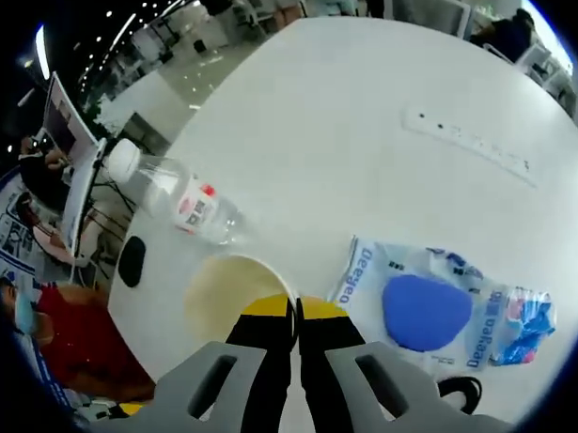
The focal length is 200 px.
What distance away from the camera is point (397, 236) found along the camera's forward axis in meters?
0.19

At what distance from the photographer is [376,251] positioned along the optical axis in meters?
0.18

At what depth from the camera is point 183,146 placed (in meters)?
0.36

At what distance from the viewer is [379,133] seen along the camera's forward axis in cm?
23.8

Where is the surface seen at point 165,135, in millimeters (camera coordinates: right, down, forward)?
(-1126, -722, 1454)

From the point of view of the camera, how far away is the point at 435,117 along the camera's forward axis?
0.22m

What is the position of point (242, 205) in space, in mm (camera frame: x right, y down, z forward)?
(-61, -15, 261)

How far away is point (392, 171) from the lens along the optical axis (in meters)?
0.21

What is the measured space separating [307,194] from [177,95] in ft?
6.04

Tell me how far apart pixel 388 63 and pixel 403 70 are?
41mm

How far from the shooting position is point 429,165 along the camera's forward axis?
0.662 feet

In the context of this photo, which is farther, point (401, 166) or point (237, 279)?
point (401, 166)

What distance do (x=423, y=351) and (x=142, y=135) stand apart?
7.117 ft

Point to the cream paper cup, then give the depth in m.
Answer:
(235, 289), 0.119 m

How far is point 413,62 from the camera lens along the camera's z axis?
0.27m

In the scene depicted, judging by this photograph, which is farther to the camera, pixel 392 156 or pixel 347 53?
pixel 347 53

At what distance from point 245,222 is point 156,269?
0.19 meters

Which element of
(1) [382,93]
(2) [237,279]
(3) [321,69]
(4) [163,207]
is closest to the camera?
(2) [237,279]

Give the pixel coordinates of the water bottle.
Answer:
(177, 199)
